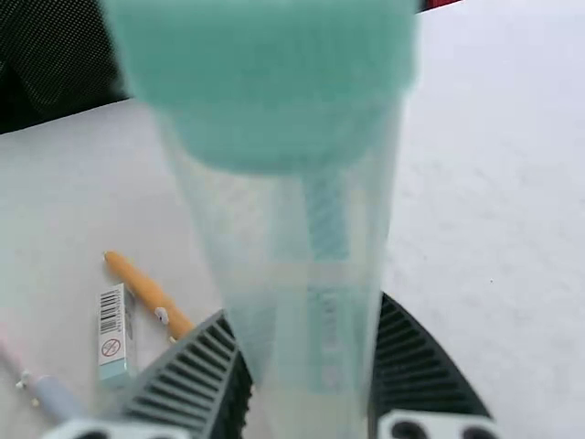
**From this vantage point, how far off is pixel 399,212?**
Approx. 0.306 meters

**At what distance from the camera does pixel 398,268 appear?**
Approx. 0.272 meters

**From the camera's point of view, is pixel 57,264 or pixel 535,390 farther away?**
Pixel 57,264

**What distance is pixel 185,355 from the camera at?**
Approx. 0.098 meters

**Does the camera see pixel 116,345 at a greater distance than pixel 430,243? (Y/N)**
N

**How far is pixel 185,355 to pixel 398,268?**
Approx. 0.197 meters

